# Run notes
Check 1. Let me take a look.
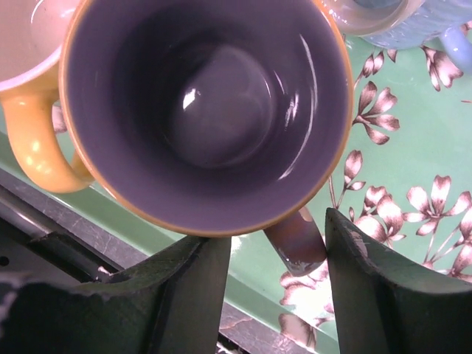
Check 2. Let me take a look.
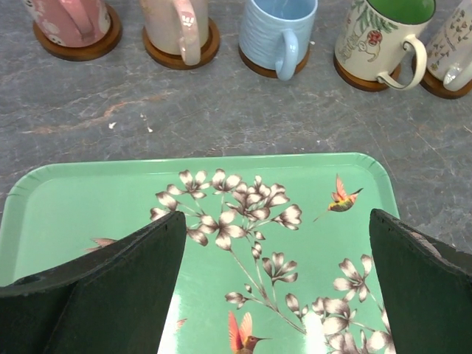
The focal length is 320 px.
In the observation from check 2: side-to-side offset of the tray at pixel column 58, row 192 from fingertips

0.251 m left

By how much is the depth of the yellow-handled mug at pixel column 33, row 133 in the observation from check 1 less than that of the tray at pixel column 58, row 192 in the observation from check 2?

0.255 m

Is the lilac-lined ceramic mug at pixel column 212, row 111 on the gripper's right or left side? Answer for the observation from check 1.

left

